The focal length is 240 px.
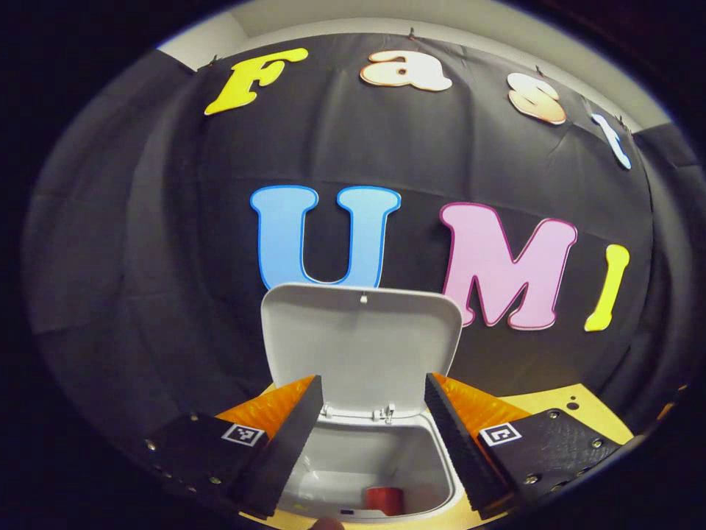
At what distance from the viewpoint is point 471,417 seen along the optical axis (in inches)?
3.02

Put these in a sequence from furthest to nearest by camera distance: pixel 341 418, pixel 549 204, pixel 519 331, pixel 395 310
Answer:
pixel 519 331 → pixel 549 204 → pixel 341 418 → pixel 395 310

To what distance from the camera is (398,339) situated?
0.688 feet

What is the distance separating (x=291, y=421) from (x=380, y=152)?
1.730ft

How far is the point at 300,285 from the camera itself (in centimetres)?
19.4

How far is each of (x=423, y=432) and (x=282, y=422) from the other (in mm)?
241

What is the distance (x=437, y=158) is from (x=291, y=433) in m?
0.547

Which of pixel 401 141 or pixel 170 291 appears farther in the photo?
pixel 170 291

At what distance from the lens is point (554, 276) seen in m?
0.402

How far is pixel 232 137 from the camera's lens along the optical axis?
483 mm

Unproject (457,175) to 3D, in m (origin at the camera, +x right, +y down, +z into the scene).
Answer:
(0.220, -0.221, 0.438)

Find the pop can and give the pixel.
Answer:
(384, 499)

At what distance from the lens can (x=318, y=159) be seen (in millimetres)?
473

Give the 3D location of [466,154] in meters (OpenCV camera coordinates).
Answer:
(0.246, -0.280, 0.425)

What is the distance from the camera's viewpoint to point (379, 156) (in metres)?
0.460

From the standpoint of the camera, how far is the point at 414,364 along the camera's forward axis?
21.7 cm

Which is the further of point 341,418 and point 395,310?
point 341,418

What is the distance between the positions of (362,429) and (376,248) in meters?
0.381
